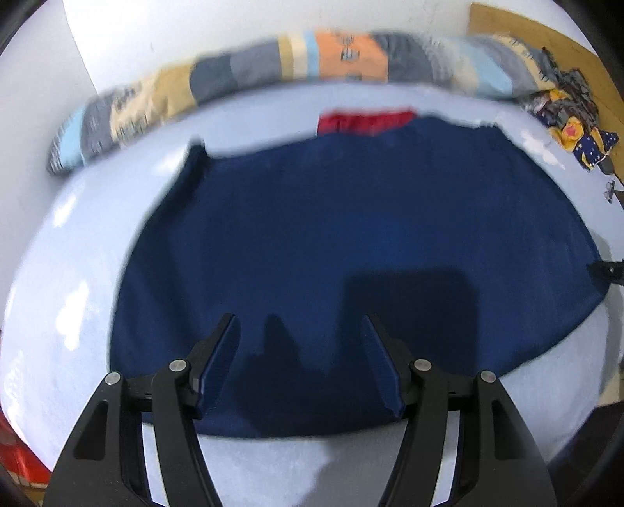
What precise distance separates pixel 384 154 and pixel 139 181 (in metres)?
0.377

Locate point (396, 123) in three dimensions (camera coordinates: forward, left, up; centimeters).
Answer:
(25.8, -12.4, 17.1)

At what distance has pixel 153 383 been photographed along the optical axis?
6.0 cm

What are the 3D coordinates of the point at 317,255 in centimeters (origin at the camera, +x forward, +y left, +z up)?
(17.2, -1.2, 0.1)

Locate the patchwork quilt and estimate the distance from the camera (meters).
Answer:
(273, 66), 0.409 meters

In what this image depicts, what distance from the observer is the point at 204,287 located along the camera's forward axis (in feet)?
0.583

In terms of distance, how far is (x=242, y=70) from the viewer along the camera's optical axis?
1.329 feet

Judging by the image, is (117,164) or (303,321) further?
(117,164)

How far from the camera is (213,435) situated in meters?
0.121

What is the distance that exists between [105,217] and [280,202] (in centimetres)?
31.3

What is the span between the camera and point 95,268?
0.233 metres

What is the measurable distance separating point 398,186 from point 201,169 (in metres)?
0.208

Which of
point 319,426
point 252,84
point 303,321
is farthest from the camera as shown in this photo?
point 252,84

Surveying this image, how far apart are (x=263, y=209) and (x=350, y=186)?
7.9cm

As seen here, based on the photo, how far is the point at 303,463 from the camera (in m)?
0.110

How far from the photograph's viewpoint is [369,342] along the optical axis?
10.0 centimetres

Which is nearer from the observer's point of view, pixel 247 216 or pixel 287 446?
pixel 287 446

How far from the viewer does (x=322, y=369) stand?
13.0 cm
